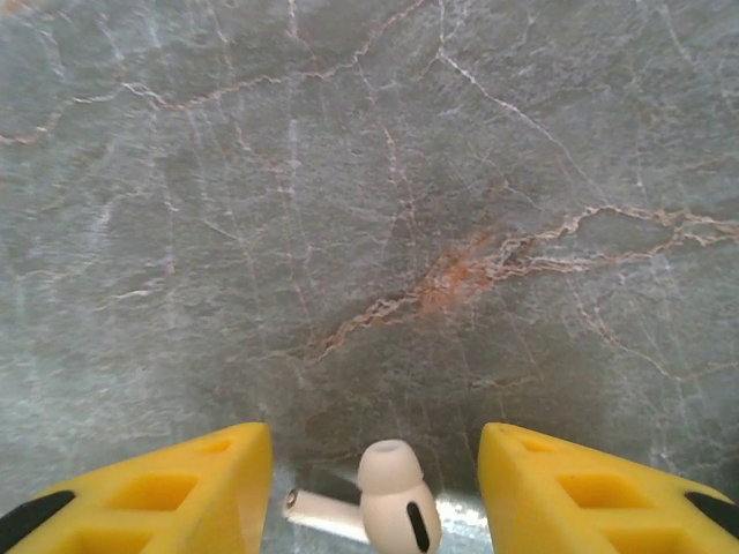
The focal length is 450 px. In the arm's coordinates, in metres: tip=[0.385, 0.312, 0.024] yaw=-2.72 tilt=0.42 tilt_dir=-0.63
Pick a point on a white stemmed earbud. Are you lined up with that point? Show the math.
White stemmed earbud: at (401, 519)
Where the gripper would land: (375, 442)
Error right in the picture ≈ 0.007 m
Error up in the picture ≈ -0.012 m
Picture right, in the arm's axes = (cos(yaw), sin(yaw)) = (cos(-2.72), sin(-2.72)) = (-0.912, -0.409)
Picture up, in the arm's axes = (-sin(yaw), cos(yaw)) = (0.409, -0.912)
Move = error right · picture right + error up · picture up = 0.007 · (-0.912, -0.409) + (-0.012) · (0.409, -0.912) = (-0.011, 0.008) m
New position = tip + move = (0.385, 0.312) + (-0.011, 0.008) = (0.374, 0.320) m
Distance to move = √((-0.011)² + 0.008²) = 0.014 m
Lined up (within 0.02 m)? 0.014 < 0.02, so yes
